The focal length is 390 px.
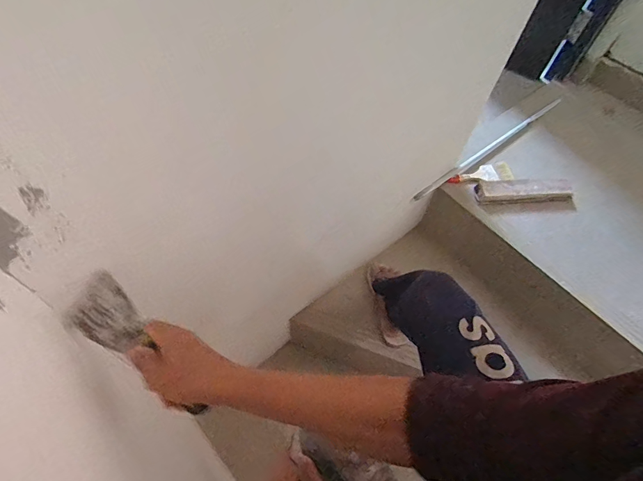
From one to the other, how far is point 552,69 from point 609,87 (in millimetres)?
162

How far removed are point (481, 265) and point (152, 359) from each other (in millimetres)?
848

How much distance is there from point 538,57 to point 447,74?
0.437 m

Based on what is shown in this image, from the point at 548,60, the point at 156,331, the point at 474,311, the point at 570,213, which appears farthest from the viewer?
the point at 548,60

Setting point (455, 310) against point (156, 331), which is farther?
point (455, 310)

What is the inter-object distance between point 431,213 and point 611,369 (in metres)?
0.526

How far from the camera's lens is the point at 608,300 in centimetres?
80.6

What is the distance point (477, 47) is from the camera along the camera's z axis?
776mm

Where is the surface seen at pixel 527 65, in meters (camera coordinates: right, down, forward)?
(0.598, -0.508, 1.126)

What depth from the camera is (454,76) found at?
0.826 metres

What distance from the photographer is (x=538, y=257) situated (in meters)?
0.880

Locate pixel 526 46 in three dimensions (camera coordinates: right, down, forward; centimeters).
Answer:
(57.4, -54.5, 108.7)

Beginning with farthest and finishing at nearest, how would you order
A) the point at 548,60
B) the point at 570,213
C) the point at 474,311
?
the point at 548,60 > the point at 570,213 > the point at 474,311

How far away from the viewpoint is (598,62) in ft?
3.040

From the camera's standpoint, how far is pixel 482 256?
38.91 inches

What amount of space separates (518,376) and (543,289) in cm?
47.2

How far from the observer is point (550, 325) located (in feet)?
3.061

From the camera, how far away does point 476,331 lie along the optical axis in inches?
21.15

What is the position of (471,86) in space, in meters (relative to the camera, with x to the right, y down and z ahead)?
(0.322, -0.330, 0.832)

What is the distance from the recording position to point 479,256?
995 millimetres

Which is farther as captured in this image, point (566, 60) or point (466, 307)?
point (566, 60)

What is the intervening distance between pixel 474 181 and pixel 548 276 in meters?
0.282

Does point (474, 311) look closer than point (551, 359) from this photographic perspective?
Yes
